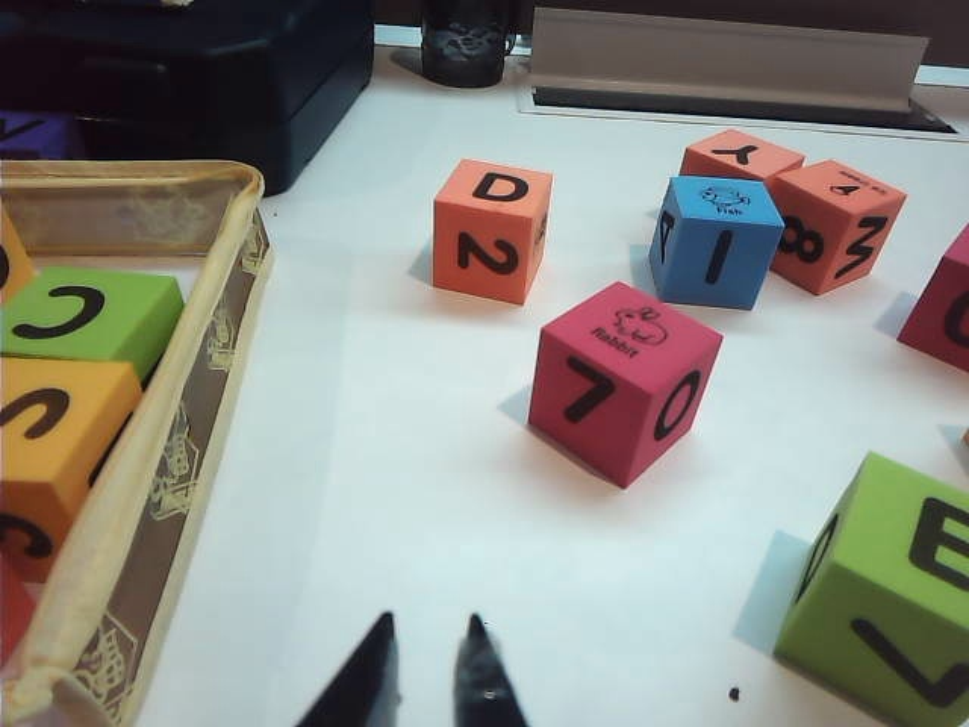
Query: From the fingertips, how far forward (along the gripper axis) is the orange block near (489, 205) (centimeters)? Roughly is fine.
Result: 26 cm
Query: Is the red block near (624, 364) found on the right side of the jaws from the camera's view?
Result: yes
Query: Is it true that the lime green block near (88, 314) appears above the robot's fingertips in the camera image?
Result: yes
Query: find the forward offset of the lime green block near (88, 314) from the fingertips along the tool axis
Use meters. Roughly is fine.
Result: 0.15 m
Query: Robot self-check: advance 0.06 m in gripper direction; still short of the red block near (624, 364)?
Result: yes
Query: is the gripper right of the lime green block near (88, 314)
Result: yes
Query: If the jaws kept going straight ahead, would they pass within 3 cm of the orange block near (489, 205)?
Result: yes
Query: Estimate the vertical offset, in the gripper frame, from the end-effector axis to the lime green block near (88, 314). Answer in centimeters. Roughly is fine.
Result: down 2 cm
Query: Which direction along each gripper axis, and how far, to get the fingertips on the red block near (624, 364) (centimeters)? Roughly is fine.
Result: right 5 cm, down 4 cm, forward 15 cm
